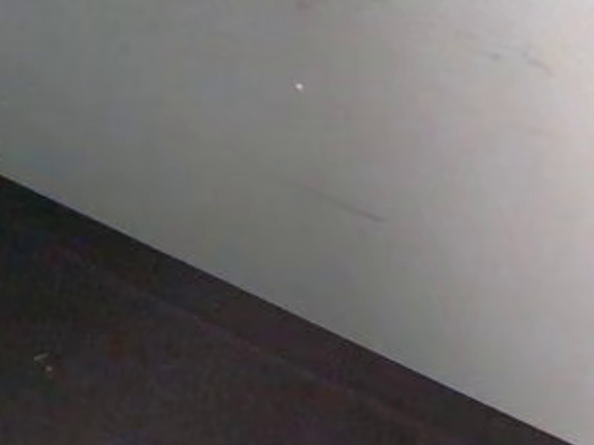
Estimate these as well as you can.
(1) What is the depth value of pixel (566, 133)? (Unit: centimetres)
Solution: 63.0 cm
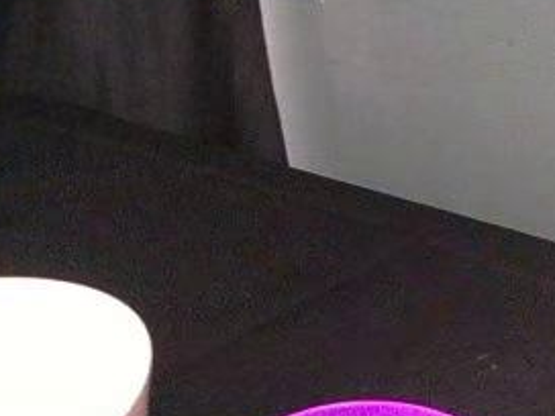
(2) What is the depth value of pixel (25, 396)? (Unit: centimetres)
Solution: 28.0 cm
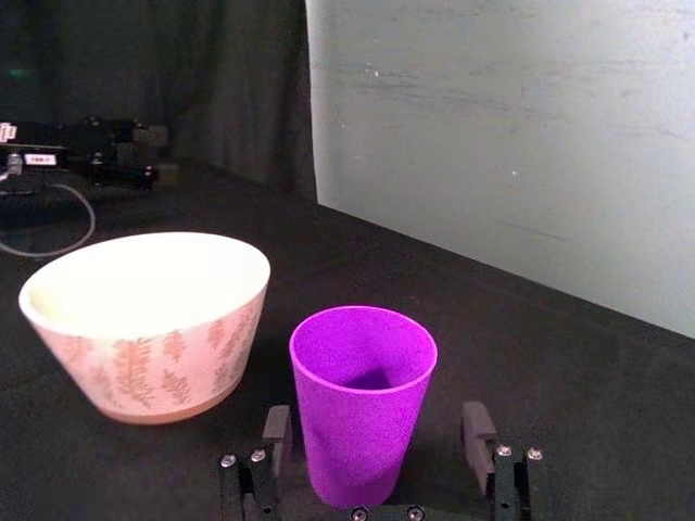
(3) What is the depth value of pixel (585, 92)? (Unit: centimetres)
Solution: 61.1 cm
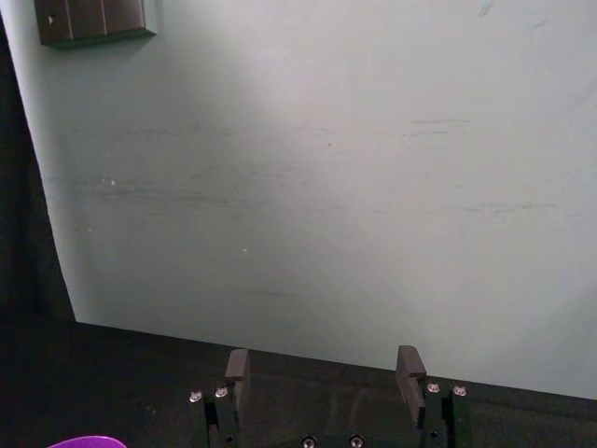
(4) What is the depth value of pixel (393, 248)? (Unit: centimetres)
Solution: 66.3 cm
